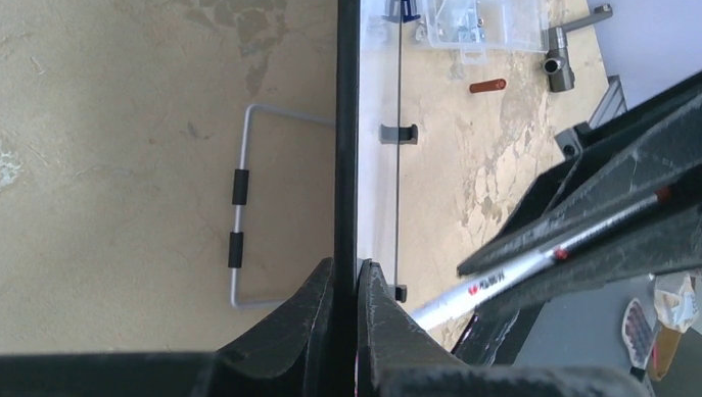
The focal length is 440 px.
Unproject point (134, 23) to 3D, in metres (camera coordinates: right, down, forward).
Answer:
(-0.138, -0.112, 0.285)

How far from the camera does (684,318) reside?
915mm

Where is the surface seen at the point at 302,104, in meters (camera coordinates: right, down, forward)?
(-0.039, -0.078, 0.366)

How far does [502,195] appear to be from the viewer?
21.81 inches

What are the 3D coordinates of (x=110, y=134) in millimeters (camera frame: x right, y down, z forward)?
(-150, -40, 281)

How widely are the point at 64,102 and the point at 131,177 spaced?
0.056 metres

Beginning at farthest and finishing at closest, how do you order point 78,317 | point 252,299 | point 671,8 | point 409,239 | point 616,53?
point 616,53 > point 671,8 > point 409,239 > point 252,299 > point 78,317

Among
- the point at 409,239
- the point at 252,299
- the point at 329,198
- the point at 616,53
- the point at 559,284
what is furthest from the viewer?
the point at 616,53

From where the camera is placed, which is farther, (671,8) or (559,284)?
(671,8)

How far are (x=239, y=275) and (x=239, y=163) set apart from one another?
8.5 cm

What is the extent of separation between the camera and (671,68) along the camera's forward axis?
68.9 cm

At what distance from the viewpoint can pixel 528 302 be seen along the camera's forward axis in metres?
0.154

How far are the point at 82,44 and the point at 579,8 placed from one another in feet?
2.228

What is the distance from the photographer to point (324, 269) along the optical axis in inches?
5.12

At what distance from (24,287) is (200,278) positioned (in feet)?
0.331

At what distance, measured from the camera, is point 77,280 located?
27.5cm

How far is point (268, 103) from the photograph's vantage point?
34.6 centimetres

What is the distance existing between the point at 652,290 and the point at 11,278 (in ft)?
3.547

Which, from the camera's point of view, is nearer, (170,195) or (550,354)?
(170,195)

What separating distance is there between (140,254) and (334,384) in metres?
0.233

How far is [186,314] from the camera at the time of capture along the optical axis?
12.45 inches

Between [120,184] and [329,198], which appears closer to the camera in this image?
[120,184]

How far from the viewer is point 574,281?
0.149 metres
